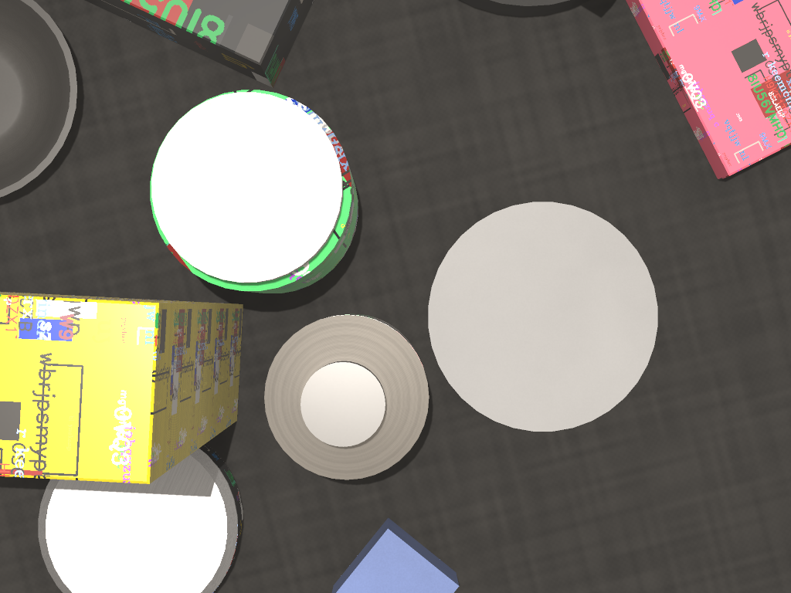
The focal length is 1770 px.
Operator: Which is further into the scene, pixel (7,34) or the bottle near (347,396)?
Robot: Pixel (7,34)
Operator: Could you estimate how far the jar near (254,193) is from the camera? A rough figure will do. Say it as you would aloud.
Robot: Sixty-four centimetres
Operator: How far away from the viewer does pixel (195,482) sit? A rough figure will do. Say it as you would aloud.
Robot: Seventy-five centimetres
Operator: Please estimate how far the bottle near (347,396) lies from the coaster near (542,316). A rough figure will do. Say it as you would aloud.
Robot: Eighteen centimetres
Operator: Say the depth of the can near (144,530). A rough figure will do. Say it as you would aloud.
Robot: Seventy-five centimetres
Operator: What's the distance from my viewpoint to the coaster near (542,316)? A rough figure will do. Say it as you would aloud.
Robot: Seventy-eight centimetres
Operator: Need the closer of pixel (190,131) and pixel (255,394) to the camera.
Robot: Pixel (190,131)
